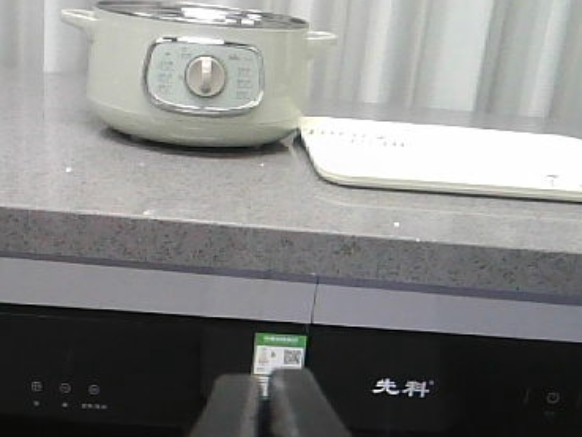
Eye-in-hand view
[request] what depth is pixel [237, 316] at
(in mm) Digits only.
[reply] 646
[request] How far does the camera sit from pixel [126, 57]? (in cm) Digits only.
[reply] 76.8
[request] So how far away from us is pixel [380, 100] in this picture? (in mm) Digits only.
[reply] 1226
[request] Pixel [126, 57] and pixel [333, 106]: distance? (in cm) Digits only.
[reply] 45.0
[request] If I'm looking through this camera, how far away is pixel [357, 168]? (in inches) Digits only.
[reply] 30.1
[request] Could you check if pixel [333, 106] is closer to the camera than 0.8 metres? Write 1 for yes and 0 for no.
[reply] 0
